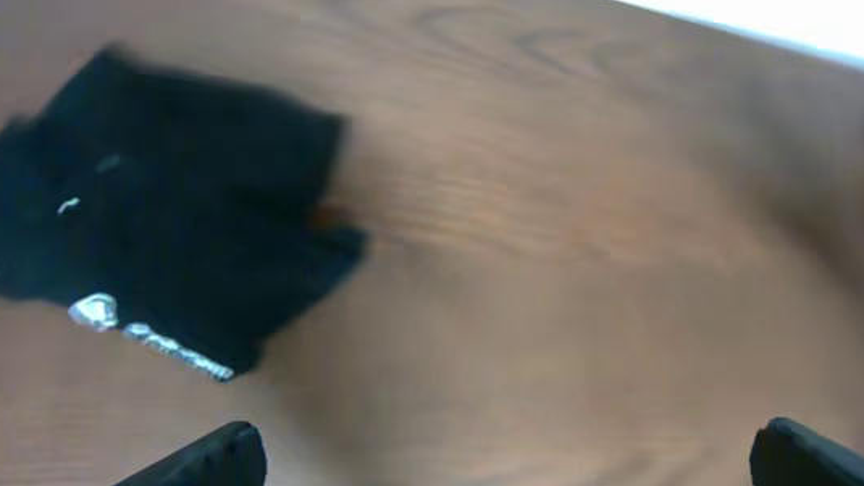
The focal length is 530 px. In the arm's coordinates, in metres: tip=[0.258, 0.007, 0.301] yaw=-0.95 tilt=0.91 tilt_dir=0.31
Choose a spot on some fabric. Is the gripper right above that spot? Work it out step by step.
Fabric: at (160, 178)
Spot straight below the gripper: (343, 470)
Gap right in the picture ≈ -0.142 m
Gap up in the picture ≈ 0.171 m
Picture right, in the arm's axes = (cos(yaw), sin(yaw)) = (cos(-0.95), sin(-0.95)) = (0.582, -0.813)
Picture up, in the arm's axes = (-sin(yaw), cos(yaw)) = (0.813, 0.582)
Move = gap right × picture right + gap up × picture up = -0.142 × (0.582, -0.813) + 0.171 × (0.813, 0.582) = (0.056, 0.215) m
Target = tip + move = (0.258, 0.007) + (0.056, 0.215) = (0.314, 0.222) m
Distance to move = √(0.056² + 0.215²) = 0.222 m
Lined up (within 0.02 m)? 0.222 ≥ 0.02, so no
